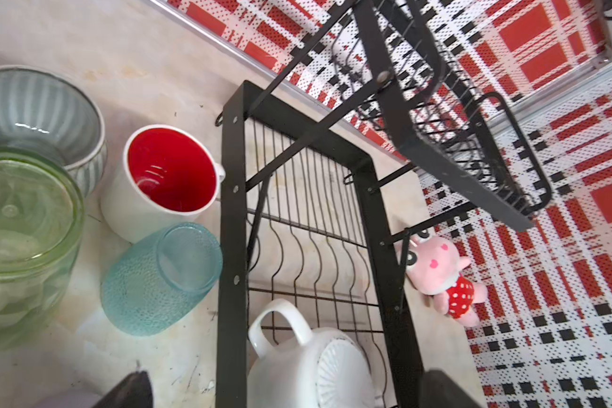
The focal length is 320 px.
Based on the photo, which is closer to the gripper's fingertips: the black dish rack seen at <309, 250> or the teal tumbler?
teal tumbler
Is the claw currently positioned right of the white mug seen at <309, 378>?
no
Which way does the black dish rack seen at <309, 250> need to move relative to the camera to reach the white mug, farther or closer?
closer
Should the black dish rack seen at <309, 250> go down or up in the frame in order to reach the white mug?
down
